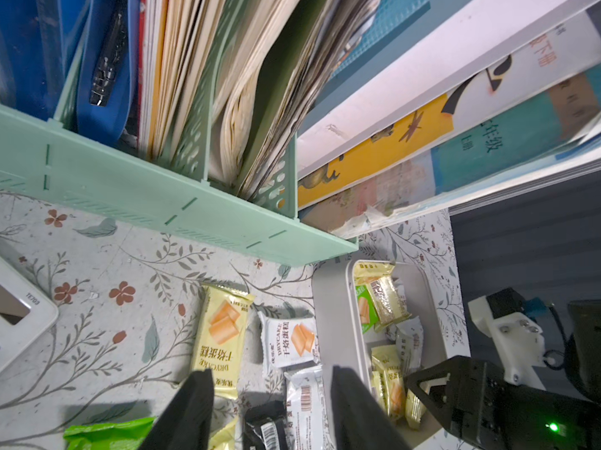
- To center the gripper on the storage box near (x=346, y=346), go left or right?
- right
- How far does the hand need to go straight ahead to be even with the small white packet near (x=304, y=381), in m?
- about 0.123 metres
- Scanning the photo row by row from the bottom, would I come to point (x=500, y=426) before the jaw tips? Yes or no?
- yes
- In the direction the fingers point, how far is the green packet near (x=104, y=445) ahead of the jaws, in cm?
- about 3.6 centimetres
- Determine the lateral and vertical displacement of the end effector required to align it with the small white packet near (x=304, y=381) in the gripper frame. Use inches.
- 1.4 inches to the right / 6.8 inches down
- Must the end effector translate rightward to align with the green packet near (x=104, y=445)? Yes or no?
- no
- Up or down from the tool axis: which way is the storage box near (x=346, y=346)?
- down
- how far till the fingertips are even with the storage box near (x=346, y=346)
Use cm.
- about 14.8 centimetres
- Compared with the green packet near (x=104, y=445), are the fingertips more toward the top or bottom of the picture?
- top
